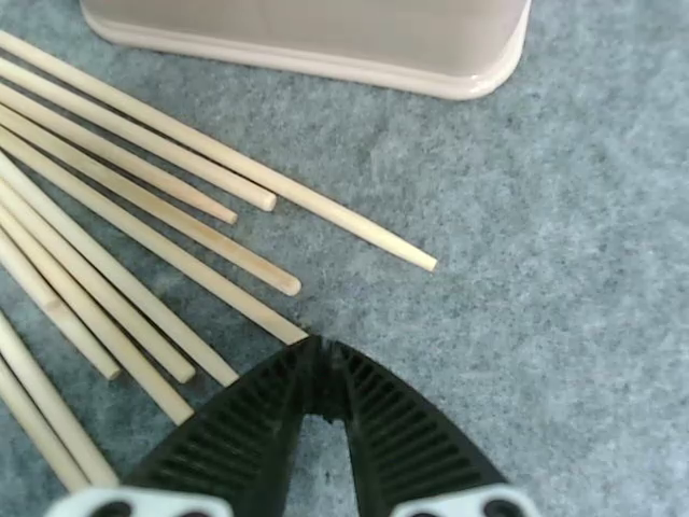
Prompt: What is the range offset of the point at (563, 99) behind the point at (220, 470)?
A. 0.223 m B. 0.426 m C. 0.117 m D. 0.061 m
Response: D

Prompt: Find the real distance, not the image one, between the point at (252, 169) and the point at (220, 470).
A. 0.089 m B. 0.056 m
Response: A

Prompt: Looking at this photo, what's the depth of the point at (267, 232)?
A. 0.144 m B. 0.068 m
Response: A

Prompt: depth from camera for the point at (252, 169)
A. 0.145 m B. 0.481 m C. 0.264 m D. 0.080 m
Response: A

Prompt: does the point at (626, 312) exceed 0.08 m in distance from the camera
A. Yes B. No
Response: A

Prompt: distance from camera to the point at (114, 312)?
A. 0.071 m B. 0.141 m C. 0.035 m
Response: B

